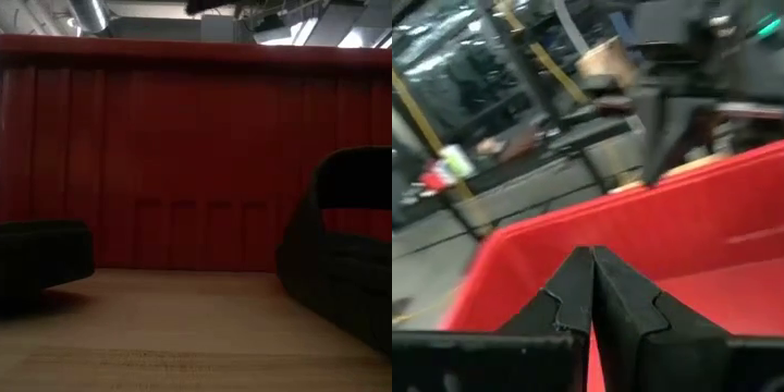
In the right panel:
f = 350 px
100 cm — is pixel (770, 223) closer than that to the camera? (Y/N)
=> Y
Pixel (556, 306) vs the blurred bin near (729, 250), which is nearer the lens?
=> Should be pixel (556, 306).
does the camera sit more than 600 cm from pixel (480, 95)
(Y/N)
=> N
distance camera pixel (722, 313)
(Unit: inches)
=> Around 22.5 in.
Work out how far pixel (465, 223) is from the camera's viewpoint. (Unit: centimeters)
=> I'd estimate 314.0 cm.
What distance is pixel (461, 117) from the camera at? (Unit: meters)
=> Approximately 3.769 m.
